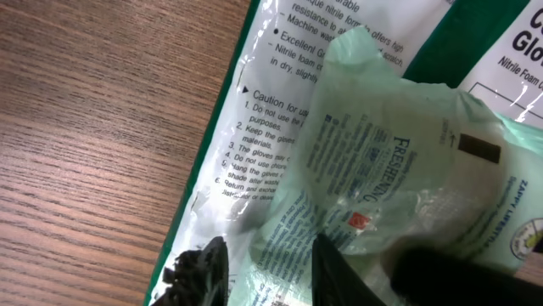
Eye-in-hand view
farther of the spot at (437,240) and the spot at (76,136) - The spot at (76,136)
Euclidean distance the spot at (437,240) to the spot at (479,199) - 1.7 cm
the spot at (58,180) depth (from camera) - 10.7 cm
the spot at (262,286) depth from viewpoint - 10.6 cm
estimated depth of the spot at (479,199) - 7.0 cm
